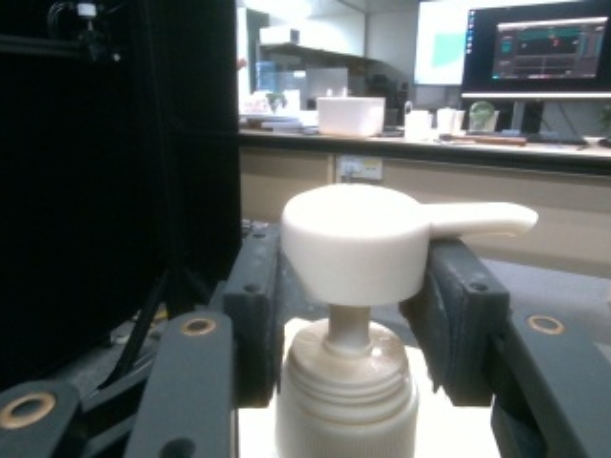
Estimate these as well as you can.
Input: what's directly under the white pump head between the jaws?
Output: a ribbed white bottle collar
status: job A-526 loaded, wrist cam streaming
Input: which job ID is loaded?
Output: The loaded job is A-526.
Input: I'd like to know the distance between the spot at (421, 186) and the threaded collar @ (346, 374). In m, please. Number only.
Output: 1.57
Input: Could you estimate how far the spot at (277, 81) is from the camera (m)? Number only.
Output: 5.24
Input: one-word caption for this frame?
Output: Gripping
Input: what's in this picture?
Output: A dark two-jaw gripper is positioned around the white pump head of a bottle, with a cluttered desk and lit screens in the background.
